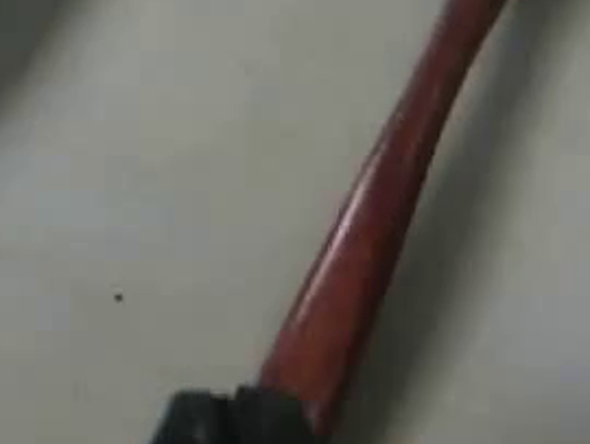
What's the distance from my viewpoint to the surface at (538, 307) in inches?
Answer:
7.0 inches or so.
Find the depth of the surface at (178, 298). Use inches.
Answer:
Looks like 7.3 inches.
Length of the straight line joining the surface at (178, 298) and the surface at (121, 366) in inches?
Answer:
About 0.6 inches.
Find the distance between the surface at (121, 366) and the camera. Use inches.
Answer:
Maybe 7.4 inches.
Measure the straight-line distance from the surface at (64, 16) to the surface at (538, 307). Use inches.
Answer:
That's roughly 3.7 inches.
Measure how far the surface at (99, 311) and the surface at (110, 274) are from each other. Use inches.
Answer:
approx 0.3 inches
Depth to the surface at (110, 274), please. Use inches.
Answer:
I'd say 7.4 inches.
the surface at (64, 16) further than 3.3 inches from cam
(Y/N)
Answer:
Y
